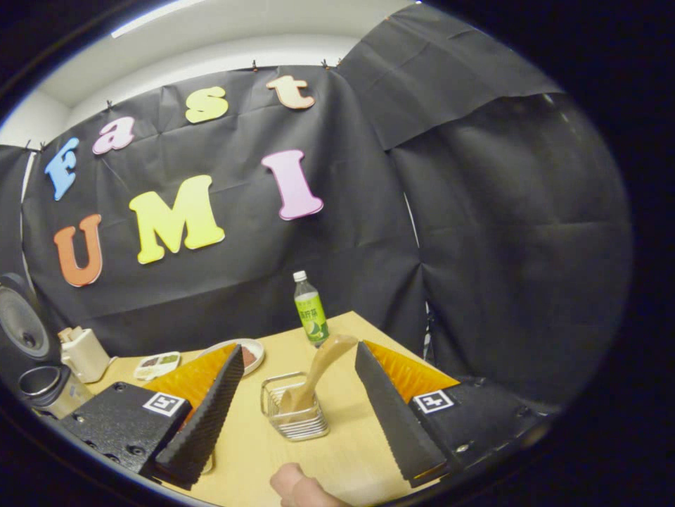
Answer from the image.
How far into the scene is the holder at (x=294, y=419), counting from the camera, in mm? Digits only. 209
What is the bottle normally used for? Holding a drink.
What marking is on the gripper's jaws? Each jaw has a square black-and-white marker on it.
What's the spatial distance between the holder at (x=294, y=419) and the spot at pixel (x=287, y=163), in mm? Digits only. 841
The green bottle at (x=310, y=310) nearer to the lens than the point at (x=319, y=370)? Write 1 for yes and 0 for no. 0
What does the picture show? A two-jawed gripper reaches over a light wooden table with a bottle, a wire basket holding a wooden utensil, and other items, in front of a black cloth backdrop with colorful letters.
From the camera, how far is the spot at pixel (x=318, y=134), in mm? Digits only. 793
